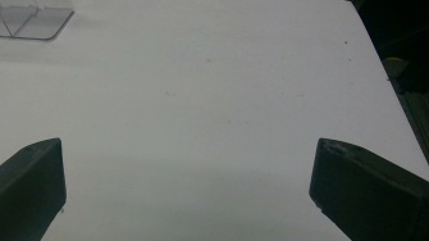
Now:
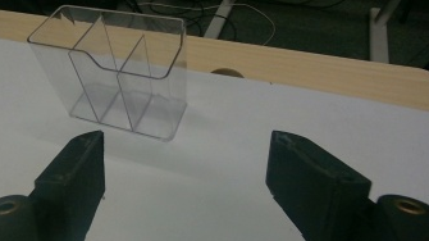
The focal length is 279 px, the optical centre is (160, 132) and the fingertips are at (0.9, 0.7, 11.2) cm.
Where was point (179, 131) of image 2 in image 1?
[63, 32]
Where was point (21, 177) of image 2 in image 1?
out of view
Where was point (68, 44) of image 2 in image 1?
out of view
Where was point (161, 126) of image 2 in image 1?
[44, 30]
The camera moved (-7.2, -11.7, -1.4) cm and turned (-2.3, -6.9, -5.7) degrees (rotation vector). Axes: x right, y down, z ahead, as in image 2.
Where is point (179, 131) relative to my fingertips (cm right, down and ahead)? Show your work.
Match in image 1: (63, 32)
Lens distortion: small
With the camera's turn undone = (63, 32) rotated by (2.3, 6.9, 5.7) degrees = (109, 15)
Shift in y = 15 - 131 = -116 px
Pixels from centre = 15 - 132 = -117 px
Depth = (focal length · move down - pixels from centre · move ahead) / shift = (279 · (-11.7) - (-117) · (-1.4)) / (-116) = (-3264.3 - 163.8) / (-116) = -3428.1 / (-116) = 29.6 cm
Right of the camera = (x - centre x) · depth / focal length = (179 - 160) · 29.6 / 279 = 2.0 cm
Down from the camera = (y - centre y) · depth / focal length = (131 - 132) · 29.6 / 279 = -0.1 cm
Offset = (right, down, depth) - fingertips = (2.0, -0.1, 29.6) - (0.9, 0.7, 11.2) = (1.1, -0.8, 18.4) cm
Between the fingers? no
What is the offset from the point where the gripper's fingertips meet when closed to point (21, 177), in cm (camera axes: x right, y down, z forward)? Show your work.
Match in image 1: out of view, so can't triangulate
Estimated depth ≈ 28.1 cm
Right of the camera ≈ -14.2 cm
Down from the camera ≈ 4.5 cm
Offset = (right, down, depth) - fingertips = (-14.2, 4.5, 28.1) - (0.9, 0.7, 11.2) = (-15.1, 3.8, 16.9) cm
Between the fingers? no
